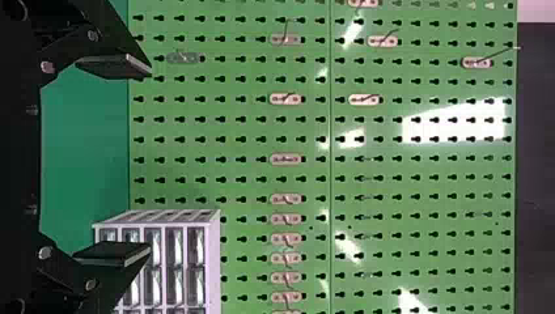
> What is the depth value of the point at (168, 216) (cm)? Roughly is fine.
It's about 61 cm away.
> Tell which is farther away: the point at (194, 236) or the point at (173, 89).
The point at (173, 89) sits farther back.
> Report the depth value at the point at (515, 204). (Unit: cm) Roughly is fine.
Somewhere near 80 cm.
